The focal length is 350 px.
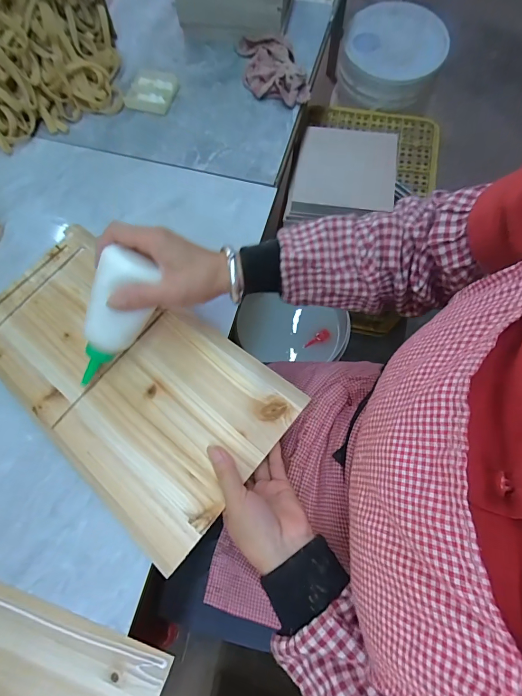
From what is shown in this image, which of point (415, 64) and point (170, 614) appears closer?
point (170, 614)

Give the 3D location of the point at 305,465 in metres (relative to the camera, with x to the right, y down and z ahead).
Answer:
(0.057, 0.152, 0.449)

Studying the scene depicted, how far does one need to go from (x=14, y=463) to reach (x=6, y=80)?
552 millimetres

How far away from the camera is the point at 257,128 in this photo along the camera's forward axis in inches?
21.12

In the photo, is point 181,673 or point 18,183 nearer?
point 18,183

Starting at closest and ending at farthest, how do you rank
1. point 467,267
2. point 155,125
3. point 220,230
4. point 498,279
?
point 498,279, point 467,267, point 220,230, point 155,125

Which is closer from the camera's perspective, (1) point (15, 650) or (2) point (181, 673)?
(1) point (15, 650)

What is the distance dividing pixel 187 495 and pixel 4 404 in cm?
25.8

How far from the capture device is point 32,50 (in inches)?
20.64

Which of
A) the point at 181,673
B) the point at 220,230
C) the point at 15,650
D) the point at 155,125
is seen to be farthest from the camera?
the point at 181,673

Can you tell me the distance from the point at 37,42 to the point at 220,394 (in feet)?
1.98

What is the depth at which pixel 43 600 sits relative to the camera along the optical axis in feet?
1.21

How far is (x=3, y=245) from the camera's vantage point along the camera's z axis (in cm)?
49.2

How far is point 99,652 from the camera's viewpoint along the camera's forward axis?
34.8 centimetres

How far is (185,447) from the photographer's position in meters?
0.38

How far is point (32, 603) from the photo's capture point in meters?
0.37

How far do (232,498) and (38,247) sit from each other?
0.44 m

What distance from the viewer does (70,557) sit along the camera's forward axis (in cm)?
38.5

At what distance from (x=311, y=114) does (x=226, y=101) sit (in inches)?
24.61

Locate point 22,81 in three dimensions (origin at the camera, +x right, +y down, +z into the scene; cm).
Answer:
(-35.6, -39.7, 51.7)

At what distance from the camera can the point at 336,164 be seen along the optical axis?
77.0cm

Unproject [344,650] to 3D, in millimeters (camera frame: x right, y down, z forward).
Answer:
(60, 216, 249)

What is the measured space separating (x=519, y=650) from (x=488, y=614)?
12 mm
